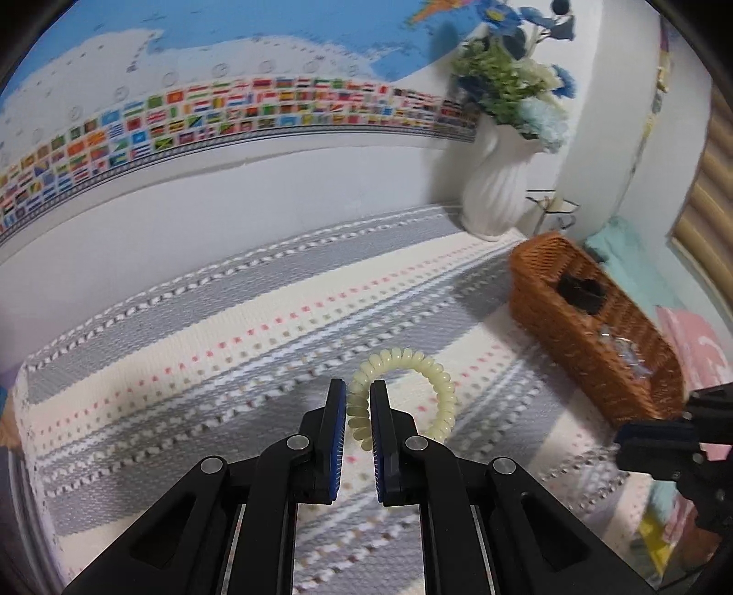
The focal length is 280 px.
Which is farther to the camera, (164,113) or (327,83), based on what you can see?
(327,83)

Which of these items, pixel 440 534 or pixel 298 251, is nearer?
pixel 440 534

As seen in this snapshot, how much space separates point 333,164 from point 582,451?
1.236ft

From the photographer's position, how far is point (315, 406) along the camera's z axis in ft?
0.611

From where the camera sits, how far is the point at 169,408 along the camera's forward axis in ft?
0.531

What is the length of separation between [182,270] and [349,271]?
17.1 cm

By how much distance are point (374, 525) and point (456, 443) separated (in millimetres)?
82

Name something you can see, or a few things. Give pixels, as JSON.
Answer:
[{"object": "pale yellow coil hair tie", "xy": [412, 366]}]

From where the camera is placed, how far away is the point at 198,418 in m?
0.163

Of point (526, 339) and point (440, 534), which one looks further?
point (526, 339)

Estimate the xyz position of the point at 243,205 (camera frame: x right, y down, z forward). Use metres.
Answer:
(-0.113, -0.103, 0.241)

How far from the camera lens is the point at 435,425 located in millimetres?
122

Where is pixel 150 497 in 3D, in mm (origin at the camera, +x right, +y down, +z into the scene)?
(-138, 121, 116)

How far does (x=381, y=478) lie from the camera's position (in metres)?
0.070

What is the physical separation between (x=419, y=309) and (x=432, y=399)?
9.2 cm

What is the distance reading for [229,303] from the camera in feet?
0.743

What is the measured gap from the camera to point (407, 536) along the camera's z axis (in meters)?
0.131

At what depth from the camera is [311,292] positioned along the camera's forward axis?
0.253 m
